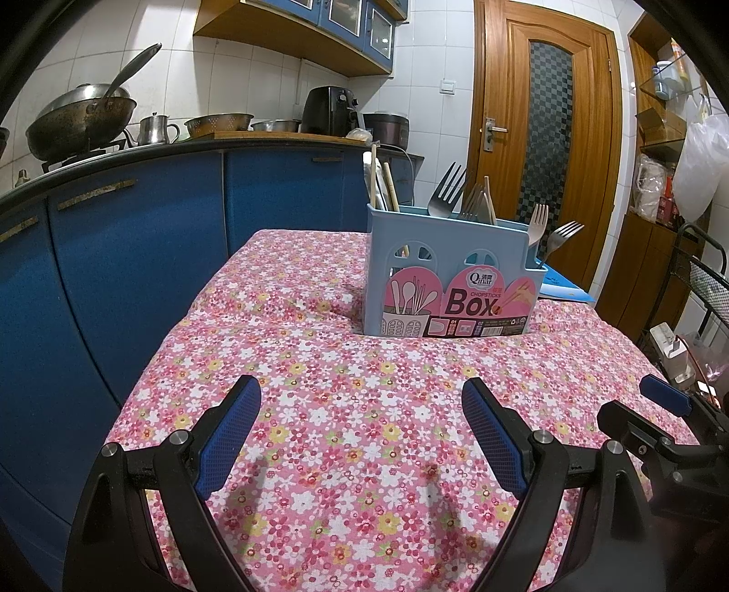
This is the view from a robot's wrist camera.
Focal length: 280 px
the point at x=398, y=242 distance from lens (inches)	8.7
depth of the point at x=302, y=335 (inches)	9.5
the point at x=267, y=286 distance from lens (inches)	12.2
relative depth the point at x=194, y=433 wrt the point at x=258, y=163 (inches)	-19.3
